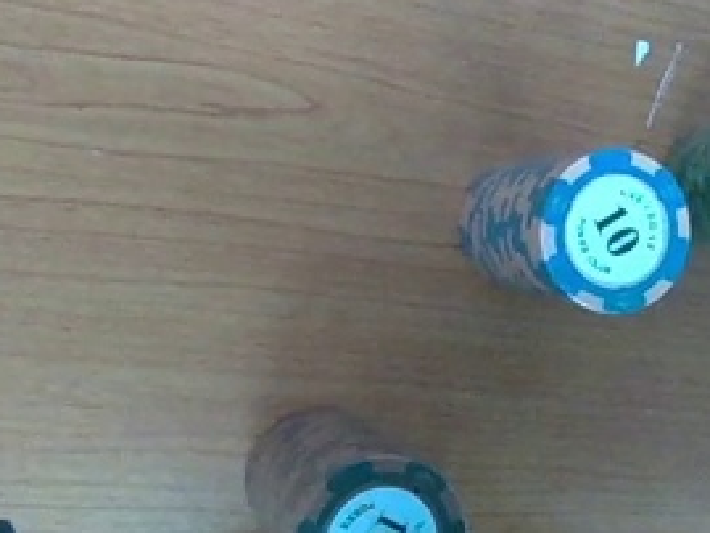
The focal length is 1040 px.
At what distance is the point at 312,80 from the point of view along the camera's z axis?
29.4cm

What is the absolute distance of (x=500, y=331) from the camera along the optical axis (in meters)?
0.31

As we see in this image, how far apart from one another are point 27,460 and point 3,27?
0.368 feet

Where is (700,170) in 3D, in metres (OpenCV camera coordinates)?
(0.102, -0.028, 0.295)

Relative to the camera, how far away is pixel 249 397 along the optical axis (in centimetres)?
29.4

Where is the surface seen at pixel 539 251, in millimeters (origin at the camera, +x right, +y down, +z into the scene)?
(44, -3, 241)

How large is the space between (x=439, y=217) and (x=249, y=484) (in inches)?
3.59

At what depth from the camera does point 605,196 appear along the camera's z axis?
24.1 cm

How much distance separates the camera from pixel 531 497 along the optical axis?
1.029 ft

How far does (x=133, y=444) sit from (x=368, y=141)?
0.10 meters

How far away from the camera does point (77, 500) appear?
286 millimetres

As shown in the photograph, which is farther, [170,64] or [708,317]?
[708,317]

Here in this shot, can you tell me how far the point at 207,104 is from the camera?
0.945ft

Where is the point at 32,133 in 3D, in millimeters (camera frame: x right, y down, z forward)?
(-83, -35, 280)

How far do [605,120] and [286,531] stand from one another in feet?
0.52

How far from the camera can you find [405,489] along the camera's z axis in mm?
234

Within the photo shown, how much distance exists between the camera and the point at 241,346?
0.963 feet

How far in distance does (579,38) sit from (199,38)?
11.3 cm

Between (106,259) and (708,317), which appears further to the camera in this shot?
(708,317)

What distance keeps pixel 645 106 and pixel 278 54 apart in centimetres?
11.5
